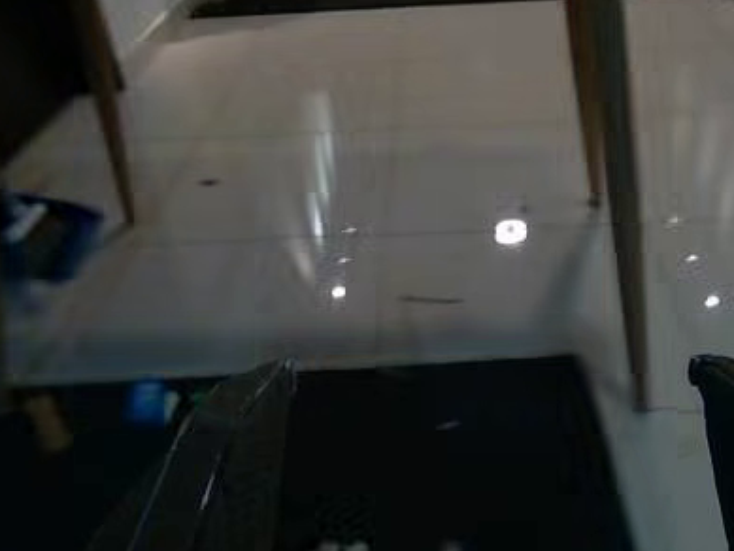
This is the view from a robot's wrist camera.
range to pixel x=251, y=508:
92 millimetres
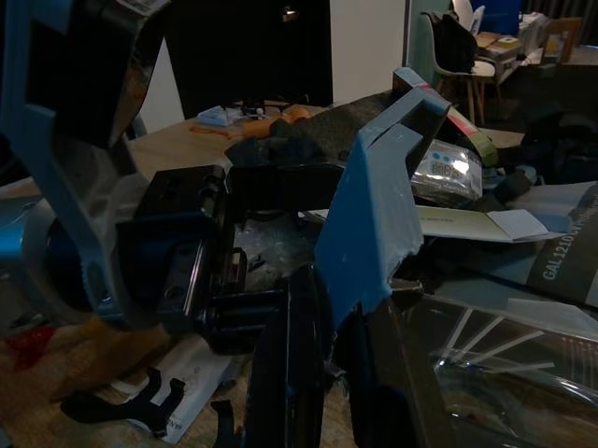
range to pixel x=533, y=224:
247 millimetres
